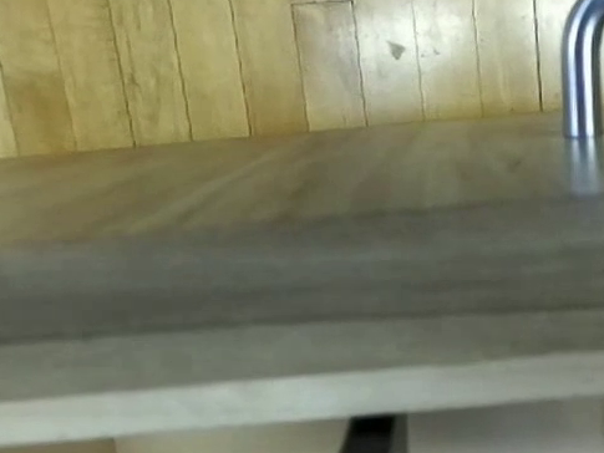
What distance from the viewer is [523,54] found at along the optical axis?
34.41 inches

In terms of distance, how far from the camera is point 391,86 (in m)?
0.902

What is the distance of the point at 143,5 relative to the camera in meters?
0.930

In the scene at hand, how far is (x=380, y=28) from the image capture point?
2.935 ft

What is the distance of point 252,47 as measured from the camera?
3.020 ft

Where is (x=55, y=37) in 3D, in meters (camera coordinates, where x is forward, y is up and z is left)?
(0.950, 0.176, 0.227)

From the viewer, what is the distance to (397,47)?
89.5 centimetres

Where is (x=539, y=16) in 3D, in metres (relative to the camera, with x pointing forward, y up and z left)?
(0.865, 0.201, -0.226)

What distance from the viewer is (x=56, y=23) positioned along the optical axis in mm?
947

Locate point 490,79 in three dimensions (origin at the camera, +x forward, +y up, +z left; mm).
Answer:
(883, 144, -182)

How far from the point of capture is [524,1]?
2.839 feet

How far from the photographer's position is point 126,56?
3.092 ft
